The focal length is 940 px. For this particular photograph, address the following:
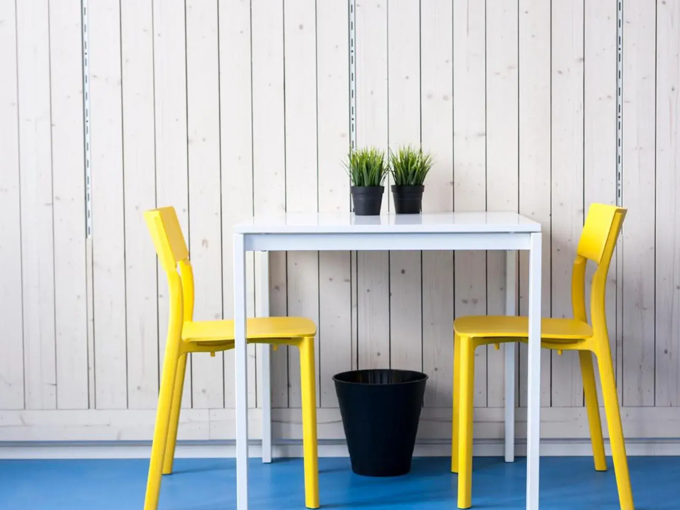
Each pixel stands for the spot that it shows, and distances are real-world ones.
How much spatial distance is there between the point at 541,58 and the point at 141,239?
5.06 feet

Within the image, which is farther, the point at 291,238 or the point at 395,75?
the point at 395,75

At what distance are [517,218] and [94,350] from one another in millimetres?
1596

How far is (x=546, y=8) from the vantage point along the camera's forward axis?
322cm

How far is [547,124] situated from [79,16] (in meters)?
1.68

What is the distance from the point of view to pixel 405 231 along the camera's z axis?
256cm

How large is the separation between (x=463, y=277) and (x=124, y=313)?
1211 millimetres

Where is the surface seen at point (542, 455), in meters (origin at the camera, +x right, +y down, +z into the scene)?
(0.71, 0.71, 3.29)

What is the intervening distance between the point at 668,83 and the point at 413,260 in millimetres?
1079

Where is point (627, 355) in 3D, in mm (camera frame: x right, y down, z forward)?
(1021, 357, 3290)

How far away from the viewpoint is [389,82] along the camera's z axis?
3264mm

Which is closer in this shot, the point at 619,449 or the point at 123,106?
the point at 619,449

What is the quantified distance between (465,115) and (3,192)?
1.66m

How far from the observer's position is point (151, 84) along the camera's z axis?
130 inches

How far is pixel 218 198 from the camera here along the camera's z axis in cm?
332

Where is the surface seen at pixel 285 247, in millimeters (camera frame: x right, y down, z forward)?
(-153, -20, 2610)

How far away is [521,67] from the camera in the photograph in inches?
128

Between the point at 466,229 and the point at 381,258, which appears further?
the point at 381,258

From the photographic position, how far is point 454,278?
10.8 feet

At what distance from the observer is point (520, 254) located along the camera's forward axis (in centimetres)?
325

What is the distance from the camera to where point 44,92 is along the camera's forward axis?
3336 mm
